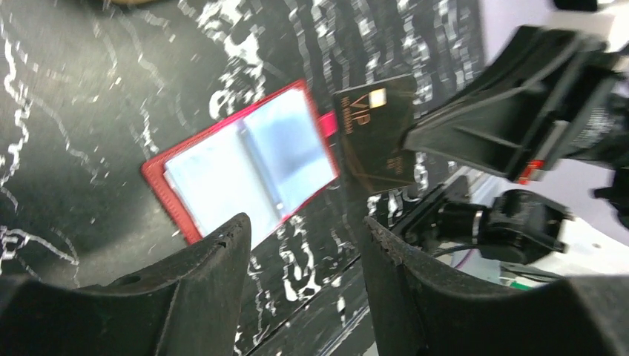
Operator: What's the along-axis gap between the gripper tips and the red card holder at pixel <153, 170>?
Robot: 6.1 centimetres
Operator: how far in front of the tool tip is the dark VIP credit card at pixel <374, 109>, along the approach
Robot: 8.9 centimetres
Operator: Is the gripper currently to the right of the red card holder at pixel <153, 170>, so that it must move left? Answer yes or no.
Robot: yes
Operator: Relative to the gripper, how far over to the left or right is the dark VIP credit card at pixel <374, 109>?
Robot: 4.5 centimetres right
